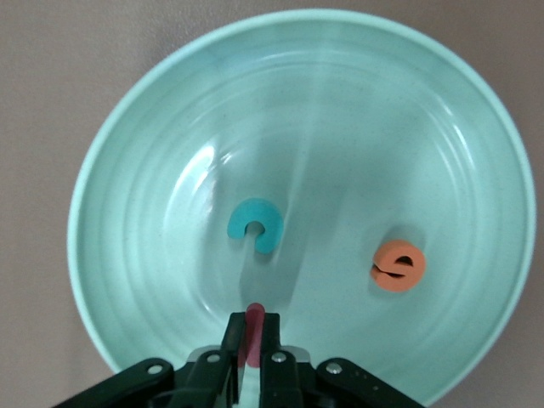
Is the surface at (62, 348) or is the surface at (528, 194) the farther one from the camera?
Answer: the surface at (62, 348)
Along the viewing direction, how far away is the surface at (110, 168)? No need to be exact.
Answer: about 13 centimeters
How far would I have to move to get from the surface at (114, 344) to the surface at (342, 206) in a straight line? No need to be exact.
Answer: about 12 centimeters
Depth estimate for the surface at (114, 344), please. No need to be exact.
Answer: about 14 centimeters
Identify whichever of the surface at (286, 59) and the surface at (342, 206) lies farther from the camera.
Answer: the surface at (342, 206)
